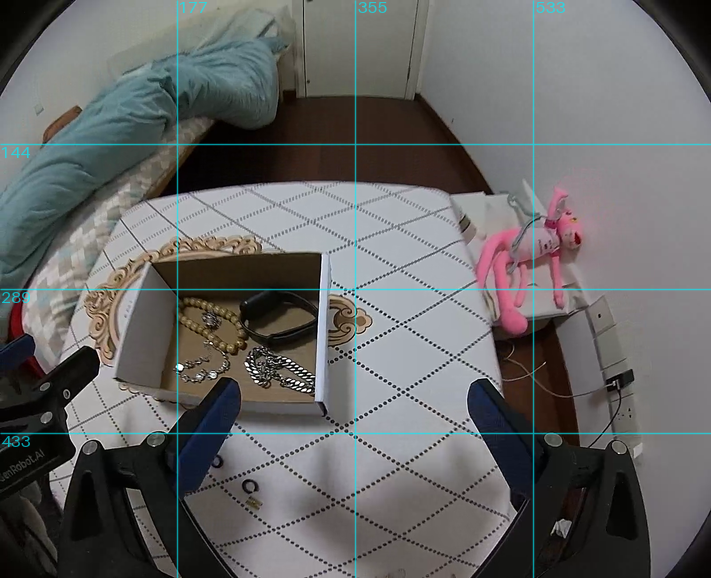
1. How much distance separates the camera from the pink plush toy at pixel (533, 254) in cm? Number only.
60.4
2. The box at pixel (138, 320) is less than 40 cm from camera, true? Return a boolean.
true
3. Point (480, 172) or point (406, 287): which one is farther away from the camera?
point (480, 172)
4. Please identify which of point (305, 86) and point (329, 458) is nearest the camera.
point (329, 458)
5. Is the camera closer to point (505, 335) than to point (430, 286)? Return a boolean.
false
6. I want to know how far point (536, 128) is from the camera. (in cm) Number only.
60.5
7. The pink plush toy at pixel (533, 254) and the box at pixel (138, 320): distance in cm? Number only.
80.1
